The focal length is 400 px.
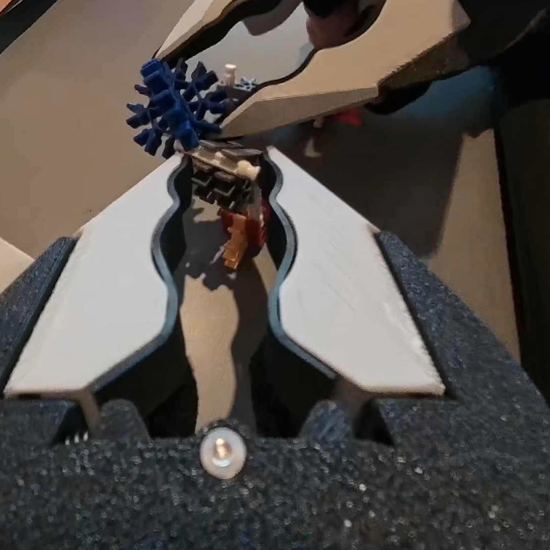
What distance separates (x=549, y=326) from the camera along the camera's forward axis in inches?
8.20

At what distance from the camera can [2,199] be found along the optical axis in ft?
0.58

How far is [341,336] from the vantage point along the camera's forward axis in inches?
2.98

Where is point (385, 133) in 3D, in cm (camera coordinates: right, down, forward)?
(6.8, -9.1, 24.6)

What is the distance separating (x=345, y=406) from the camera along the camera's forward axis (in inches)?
2.74

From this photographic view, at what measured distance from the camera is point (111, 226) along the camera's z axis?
0.09m

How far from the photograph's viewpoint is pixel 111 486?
5.2 cm

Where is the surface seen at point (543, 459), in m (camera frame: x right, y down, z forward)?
(0.035, 0.023, 0.065)

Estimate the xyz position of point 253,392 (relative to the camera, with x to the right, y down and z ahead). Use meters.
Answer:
(-0.010, 0.044, 0.180)

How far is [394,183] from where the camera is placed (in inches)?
9.21

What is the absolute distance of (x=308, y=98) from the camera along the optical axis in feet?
0.44

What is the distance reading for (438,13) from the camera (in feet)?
0.44
